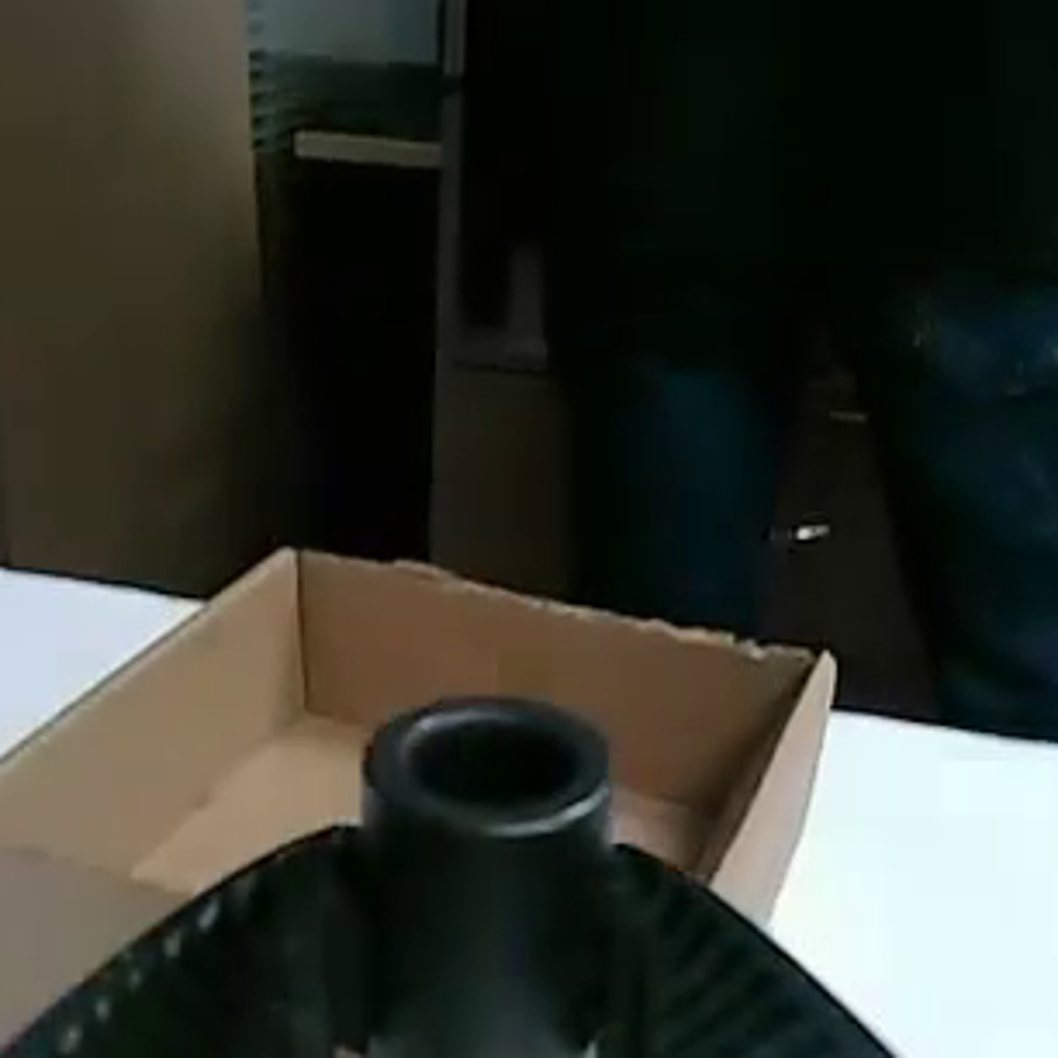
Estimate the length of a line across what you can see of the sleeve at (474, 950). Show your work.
True size ≈ 1.8 cm
Edges: (383, 952), (611, 949)
Size in the image = sqrt((611 - 383)^2 + (952 - 949)^2) = 228 px
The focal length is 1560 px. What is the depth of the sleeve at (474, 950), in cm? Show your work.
Depth = focal length * true size / size in the image = 1560 * 1.8 / 228 = 12.3 cm
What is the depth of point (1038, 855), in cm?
39.6
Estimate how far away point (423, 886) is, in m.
0.119
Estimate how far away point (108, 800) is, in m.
0.378
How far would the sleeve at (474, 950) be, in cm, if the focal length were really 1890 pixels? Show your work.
Depth = focal length * true size / size in the image = 1890 * 1.8 / 228 = 14.9 cm
